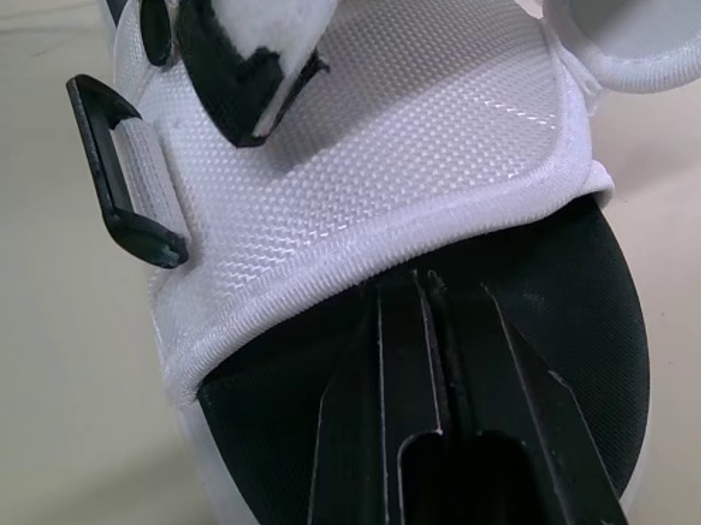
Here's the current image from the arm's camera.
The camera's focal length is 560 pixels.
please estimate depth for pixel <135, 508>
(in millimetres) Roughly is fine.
95 mm
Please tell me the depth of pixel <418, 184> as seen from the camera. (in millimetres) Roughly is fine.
81 mm
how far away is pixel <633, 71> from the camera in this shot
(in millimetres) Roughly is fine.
104 mm
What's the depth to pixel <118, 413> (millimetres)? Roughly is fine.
107 mm
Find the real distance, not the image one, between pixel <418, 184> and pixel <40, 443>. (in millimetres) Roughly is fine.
83 mm
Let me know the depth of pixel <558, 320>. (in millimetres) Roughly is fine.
105 mm
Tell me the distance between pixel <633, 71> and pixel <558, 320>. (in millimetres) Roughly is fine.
51 mm
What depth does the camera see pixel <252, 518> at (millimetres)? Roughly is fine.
94 mm
